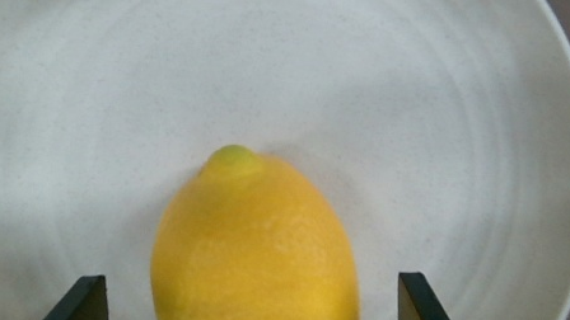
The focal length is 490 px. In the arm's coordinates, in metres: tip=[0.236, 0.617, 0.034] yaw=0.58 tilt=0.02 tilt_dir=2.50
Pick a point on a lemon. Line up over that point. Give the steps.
Lemon: at (252, 269)
Spot straight below the gripper: (253, 282)
Error right in the image ≈ 0.001 m
Error up in the image ≈ 0.012 m
Image right, in the arm's axes = (cos(yaw), sin(yaw)) = (cos(0.58), sin(0.58)) = (0.836, 0.548)
Image up, in the arm's axes = (-sin(yaw), cos(yaw)) = (-0.548, 0.836)
Move = error right × image right + error up × image up = 0.001 × (0.836, 0.548) + 0.012 × (-0.548, 0.836) = (-0.006, 0.011) m
Target = tip + move = (0.236, 0.617) + (-0.006, 0.011) = (0.230, 0.628) m
Length of the move = √((-0.006)² + 0.011²) = 0.013 m
Lined up to begin with (within 0.02 m)? 0.013 < 0.02, so yes
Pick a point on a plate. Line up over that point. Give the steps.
Plate: at (286, 3)
Spot straight below the gripper: (253, 282)
Error right in the image ≈ 0.012 m
Error up in the image ≈ 0.095 m
Image right, in the arm's axes = (cos(yaw), sin(yaw)) = (cos(0.58), sin(0.58)) = (0.836, 0.548)
Image up, in the arm's axes = (-sin(yaw), cos(yaw)) = (-0.548, 0.836)
Move = error right × image right + error up × image up = 0.012 × (0.836, 0.548) + 0.095 × (-0.548, 0.836) = (-0.042, 0.086) m
Target = tip + move = (0.236, 0.617) + (-0.042, 0.086) = (0.194, 0.703) m
Length of the move = √((-0.042)² + 0.086²) = 0.096 m
Lined up to begin with (within 0.02 m)? 0.096 ≥ 0.02, so no
